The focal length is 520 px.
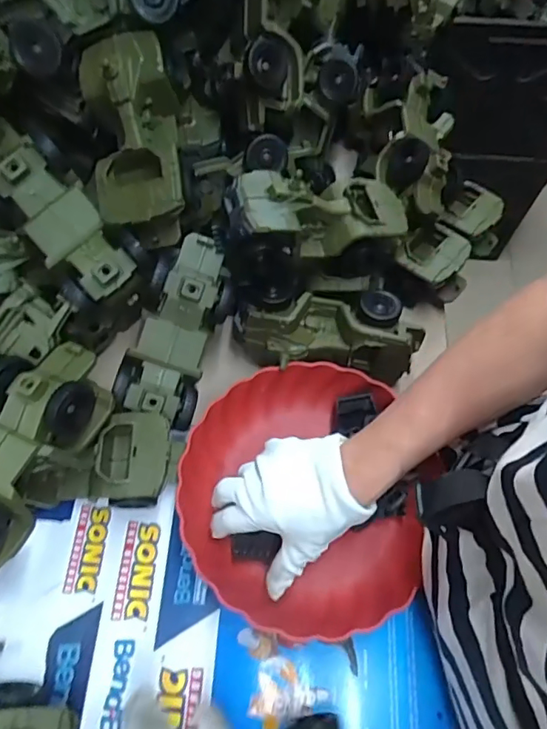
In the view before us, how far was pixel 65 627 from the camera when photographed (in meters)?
0.459

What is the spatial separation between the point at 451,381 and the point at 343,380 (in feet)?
0.532

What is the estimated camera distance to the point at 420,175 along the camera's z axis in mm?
541

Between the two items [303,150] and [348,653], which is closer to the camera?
[348,653]

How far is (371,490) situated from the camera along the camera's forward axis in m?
0.402

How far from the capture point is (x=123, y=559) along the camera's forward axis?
0.488 meters

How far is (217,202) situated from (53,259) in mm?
188

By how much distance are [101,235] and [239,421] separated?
21.9 cm

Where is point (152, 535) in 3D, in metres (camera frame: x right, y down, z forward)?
(-0.116, 0.164, 0.496)

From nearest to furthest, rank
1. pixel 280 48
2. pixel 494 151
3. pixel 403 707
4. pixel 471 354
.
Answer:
pixel 471 354 → pixel 403 707 → pixel 280 48 → pixel 494 151

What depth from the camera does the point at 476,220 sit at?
59.0 centimetres

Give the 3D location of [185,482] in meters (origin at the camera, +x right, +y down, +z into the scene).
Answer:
(-0.083, 0.110, 0.484)

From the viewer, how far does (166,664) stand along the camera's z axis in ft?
1.478

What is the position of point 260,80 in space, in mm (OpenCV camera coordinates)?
(-13, -271, 492)

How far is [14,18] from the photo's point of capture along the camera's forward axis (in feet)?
1.466

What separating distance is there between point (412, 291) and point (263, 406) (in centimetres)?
22.2

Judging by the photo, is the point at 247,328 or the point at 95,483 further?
the point at 247,328

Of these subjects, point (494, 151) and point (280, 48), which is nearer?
point (280, 48)

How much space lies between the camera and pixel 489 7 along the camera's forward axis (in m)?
1.220

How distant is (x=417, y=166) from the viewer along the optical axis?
1.770 feet

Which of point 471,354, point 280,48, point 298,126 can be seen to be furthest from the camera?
point 298,126

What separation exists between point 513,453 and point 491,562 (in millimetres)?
81

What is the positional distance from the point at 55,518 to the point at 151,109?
39.8 centimetres
